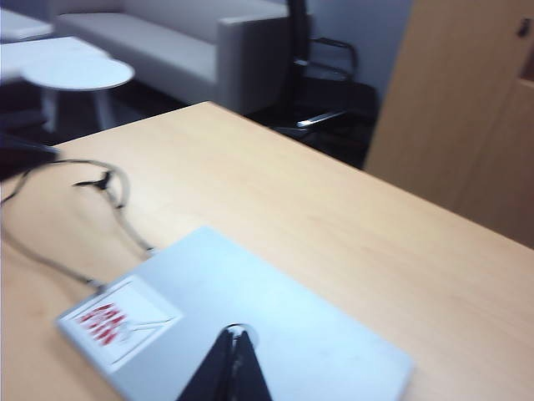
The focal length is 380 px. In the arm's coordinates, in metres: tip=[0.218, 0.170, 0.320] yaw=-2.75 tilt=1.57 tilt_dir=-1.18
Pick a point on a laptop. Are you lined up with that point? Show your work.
Laptop: at (275, 333)
Spot straight below the gripper: below the picture
Gap right in the picture ~ 0.054 m
Gap up in the picture ~ 0.221 m
Picture right, in the arm's axes = (cos(yaw), sin(yaw)) = (cos(-2.75), sin(-2.75)) = (-0.924, -0.382)
Picture up, in the arm's axes = (-sin(yaw), cos(yaw)) = (0.382, -0.924)
Move = gap right * picture right + gap up * picture up = 0.054 * (-0.924, -0.382) + 0.221 * (0.382, -0.924) = (0.035, -0.225) m
Goal = tip + move = (0.218, 0.170) + (0.035, -0.225) = (0.253, -0.055) m
Distance to move = sqrt(0.035**2 + (-0.225)**2) = 0.228 m
Lined up (within 0.02 m)? 0.228 >= 0.02, so no
